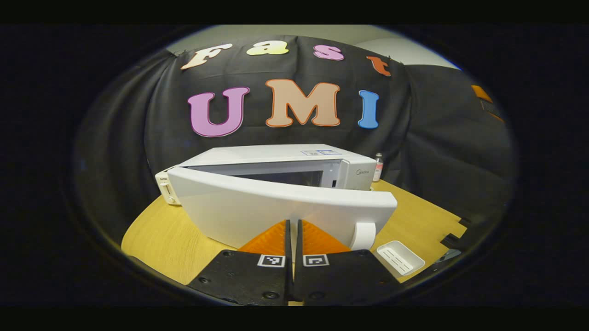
Question: Distance from camera: which is greater, the handle seen at (364, 236) or the surface at (407, 178)? Format: JSON
Answer: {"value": "surface at (407, 178)"}

Question: Let me know the depth of the surface at (204, 230). (in cm) Format: JSON
Answer: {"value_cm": 24.7}

Question: Distance of the white ridged tray seen at (400, 257) from the lens (cm)? Format: JSON
Answer: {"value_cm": 22.1}

Question: distance camera the surface at (272, 256)
(in cm) Format: JSON
Answer: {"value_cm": 7.5}

Question: Determine whether the surface at (343, 80) is positioned farther from the camera than the surface at (226, 160). Format: JSON
Answer: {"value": true}

Question: please estimate depth for the surface at (326, 102)
(in cm) Format: JSON
Answer: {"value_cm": 60.1}

Question: Where along the depth axis is the surface at (357, 110), counting from the camera (cm)? Format: JSON
Answer: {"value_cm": 64.4}

Question: Find the real distance, not the image one, between the handle seen at (364, 236) and the white ridged tray seen at (400, 257). (in cm) Format: JSON
Answer: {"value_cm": 25.5}

